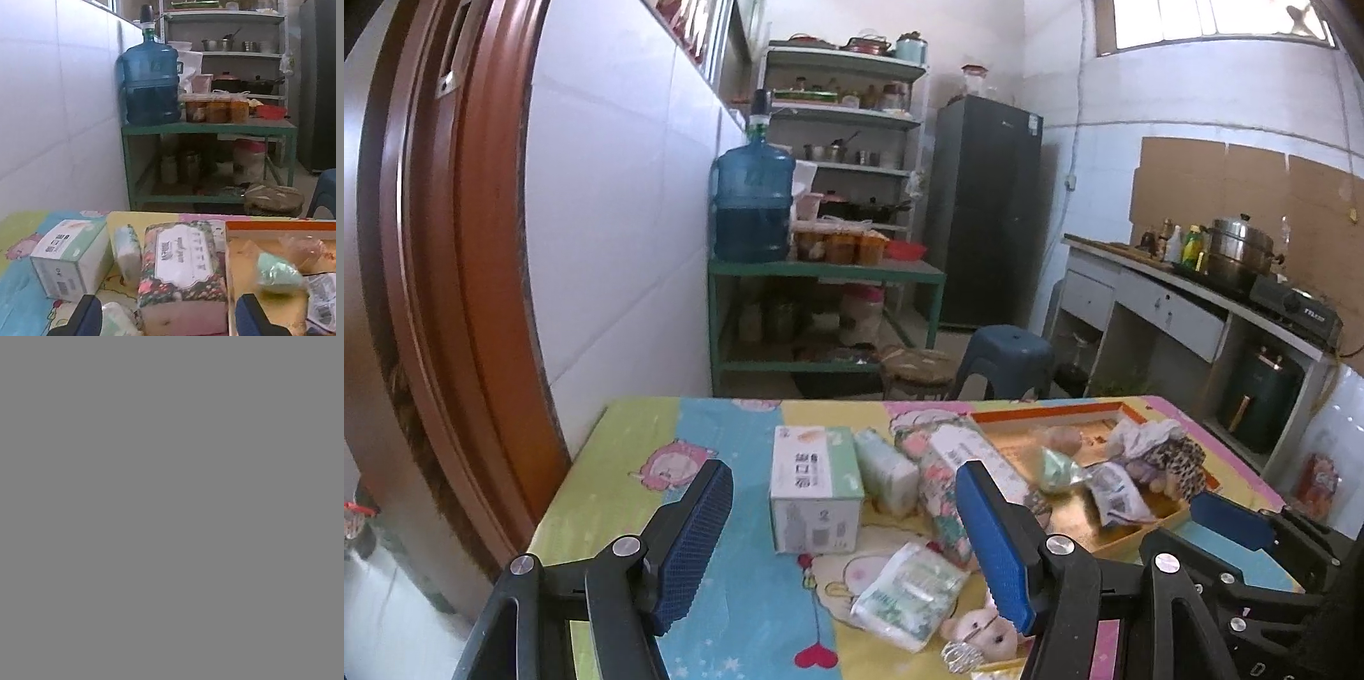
> How far away from the viewer does the floral tissue pack at x=182, y=276 sit? (Unit: cm)
26.2 cm
> Quick one: depth of the crinkled white packet at x=333, y=304? (Unit: cm)
22.7 cm
> Order the point at x=0, y=163 and the mint-green pouch at x=276, y=273 by distance to the camera: which is closest?
the mint-green pouch at x=276, y=273
> how far away is the point at x=319, y=29 from the camera in this shot
(Unit: cm)
180.3 cm
